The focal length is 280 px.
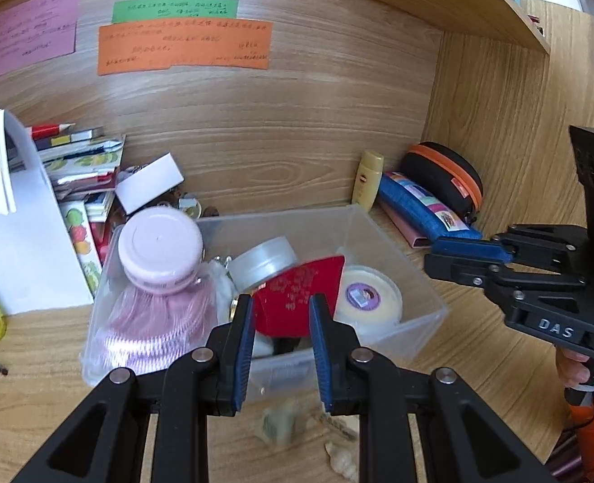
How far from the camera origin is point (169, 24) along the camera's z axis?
213mm

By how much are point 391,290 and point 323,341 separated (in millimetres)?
146

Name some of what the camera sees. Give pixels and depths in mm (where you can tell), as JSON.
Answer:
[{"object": "seashell", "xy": [340, 459], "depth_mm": 157}, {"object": "blue pouch", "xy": [419, 207], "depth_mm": 373}, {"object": "clear bin", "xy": [410, 324]}, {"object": "wooden desk", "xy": [441, 360], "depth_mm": 238}]

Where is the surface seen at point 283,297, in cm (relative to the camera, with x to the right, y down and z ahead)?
(-1.0, 4.1, 20.0)

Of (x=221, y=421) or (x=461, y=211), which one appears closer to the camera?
(x=221, y=421)

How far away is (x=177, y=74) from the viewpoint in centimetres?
25.6

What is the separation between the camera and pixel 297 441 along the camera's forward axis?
0.17m

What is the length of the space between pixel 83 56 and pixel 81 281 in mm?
250

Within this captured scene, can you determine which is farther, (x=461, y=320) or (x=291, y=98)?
(x=291, y=98)

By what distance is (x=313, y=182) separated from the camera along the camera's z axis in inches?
17.05

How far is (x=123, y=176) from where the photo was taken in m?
0.24

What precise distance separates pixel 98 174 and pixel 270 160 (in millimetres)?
240

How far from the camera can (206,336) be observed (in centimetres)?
14.9

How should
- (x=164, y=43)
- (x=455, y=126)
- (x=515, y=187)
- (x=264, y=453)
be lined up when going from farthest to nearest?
(x=455, y=126), (x=515, y=187), (x=164, y=43), (x=264, y=453)

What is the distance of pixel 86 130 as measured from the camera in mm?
206

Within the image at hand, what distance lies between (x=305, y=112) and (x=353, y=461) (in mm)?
401

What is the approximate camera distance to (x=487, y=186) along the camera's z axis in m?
0.37

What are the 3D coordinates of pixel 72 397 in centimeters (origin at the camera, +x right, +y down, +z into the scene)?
(-18.4, 13.4, 14.6)
